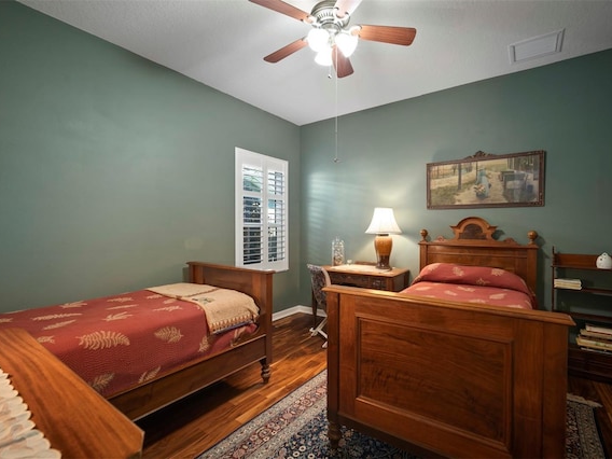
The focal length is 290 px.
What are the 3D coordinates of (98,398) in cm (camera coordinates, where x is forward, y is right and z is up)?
(75, -51, -41)

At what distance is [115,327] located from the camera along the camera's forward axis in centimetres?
168

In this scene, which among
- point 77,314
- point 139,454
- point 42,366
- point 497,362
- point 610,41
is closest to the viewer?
point 139,454

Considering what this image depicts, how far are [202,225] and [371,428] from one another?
255cm

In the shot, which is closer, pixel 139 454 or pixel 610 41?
pixel 139 454

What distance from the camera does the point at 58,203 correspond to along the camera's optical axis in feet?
7.58

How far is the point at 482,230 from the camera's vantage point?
3000 mm

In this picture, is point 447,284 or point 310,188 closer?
point 447,284

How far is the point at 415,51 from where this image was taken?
253 cm

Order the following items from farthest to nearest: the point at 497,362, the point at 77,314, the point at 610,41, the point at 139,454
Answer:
1. the point at 610,41
2. the point at 77,314
3. the point at 497,362
4. the point at 139,454

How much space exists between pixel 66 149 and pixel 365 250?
3209 mm

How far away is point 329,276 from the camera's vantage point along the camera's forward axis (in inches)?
130

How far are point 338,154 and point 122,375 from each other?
11.3 ft

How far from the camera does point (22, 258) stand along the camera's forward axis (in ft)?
7.11

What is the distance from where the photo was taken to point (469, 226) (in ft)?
10.1

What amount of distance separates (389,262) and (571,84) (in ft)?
8.17

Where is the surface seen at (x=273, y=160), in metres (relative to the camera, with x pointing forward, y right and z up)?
(4.07, -0.44, 0.96)

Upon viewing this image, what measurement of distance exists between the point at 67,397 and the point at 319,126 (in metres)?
4.15

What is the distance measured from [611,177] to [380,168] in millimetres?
2192

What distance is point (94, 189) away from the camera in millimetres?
2490

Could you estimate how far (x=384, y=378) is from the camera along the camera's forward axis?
4.86 feet

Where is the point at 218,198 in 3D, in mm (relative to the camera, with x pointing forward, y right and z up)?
(3432, -1002, 354)

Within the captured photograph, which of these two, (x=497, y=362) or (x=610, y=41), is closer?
(x=497, y=362)
